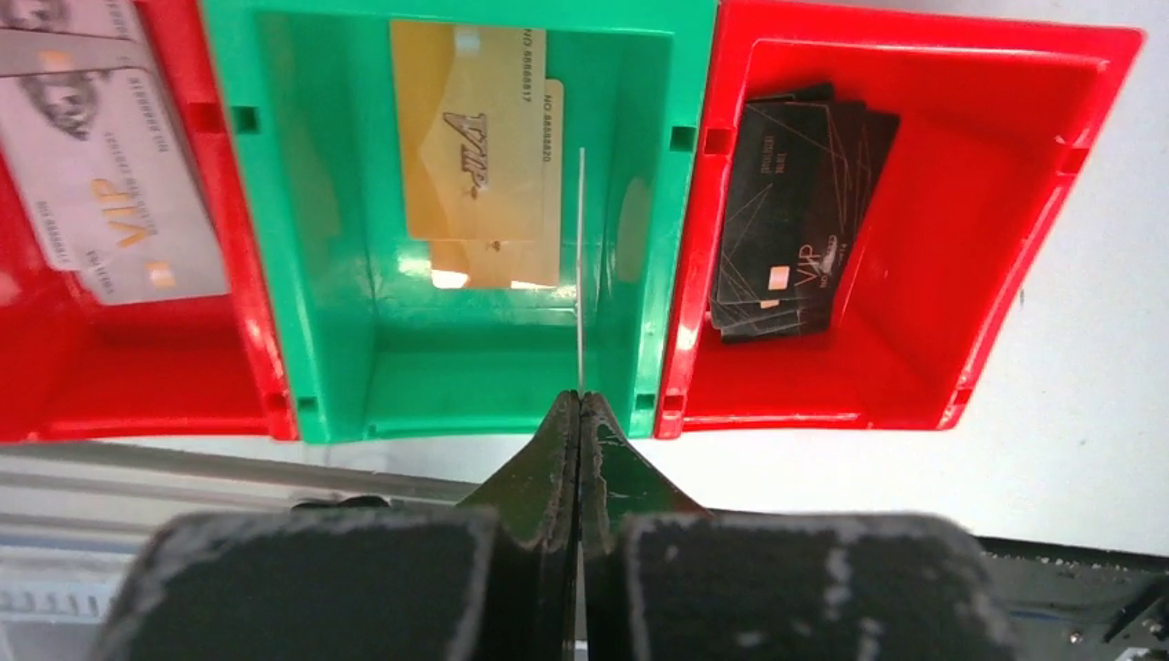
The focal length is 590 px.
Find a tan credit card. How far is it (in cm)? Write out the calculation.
Location: (469, 68)
Edge pixels: (398, 129), (540, 132)
Apparent size = sqrt((540 - 398)**2 + (132 - 129)**2) = 142 px
Real size ~ 5.3 cm
Depth = focal length * real size / apparent size = 590 * 5.3 / 142 = 22.0 cm
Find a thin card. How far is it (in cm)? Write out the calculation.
Location: (87, 137)
Edge pixels: (63, 74), (149, 300)
Apparent size = sqrt((149 - 63)**2 + (300 - 74)**2) = 242 px
Real size ~ 8.5 cm
Depth = focal length * real size / apparent size = 590 * 8.5 / 242 = 20.7 cm
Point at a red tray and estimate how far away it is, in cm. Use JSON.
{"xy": [1000, 88], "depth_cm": 19.3}
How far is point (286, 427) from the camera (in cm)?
19.9
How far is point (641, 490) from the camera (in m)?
0.084
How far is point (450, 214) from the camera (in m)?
0.241
